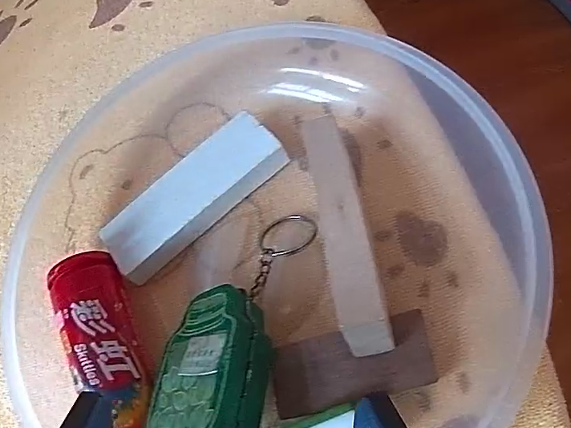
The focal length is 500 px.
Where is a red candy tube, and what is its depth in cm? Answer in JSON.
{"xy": [88, 291], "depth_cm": 20.5}
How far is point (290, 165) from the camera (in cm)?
22.1
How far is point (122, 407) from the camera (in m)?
0.18
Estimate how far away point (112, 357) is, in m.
0.19
